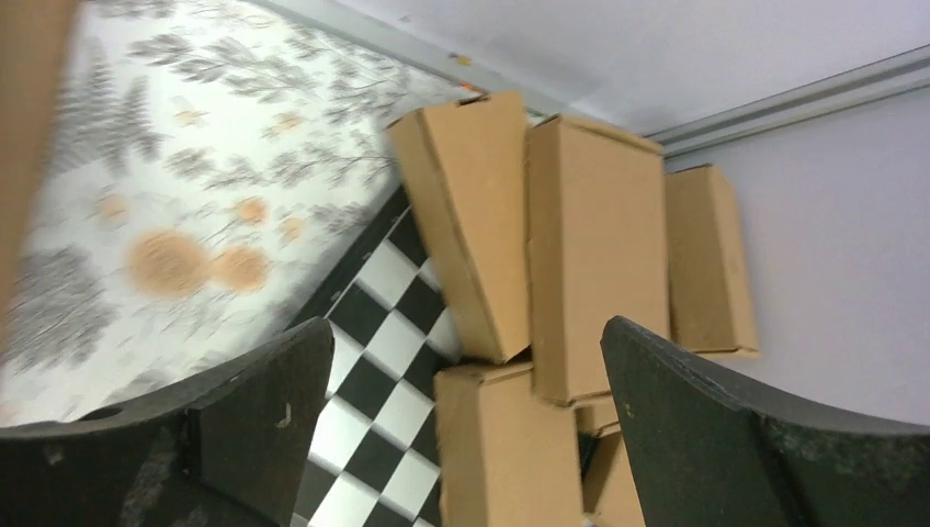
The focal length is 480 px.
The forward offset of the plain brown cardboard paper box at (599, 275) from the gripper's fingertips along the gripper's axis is 14 cm.
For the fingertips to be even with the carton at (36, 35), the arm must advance 16 cm.
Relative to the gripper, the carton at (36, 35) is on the left.
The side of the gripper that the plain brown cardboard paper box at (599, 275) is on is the right.
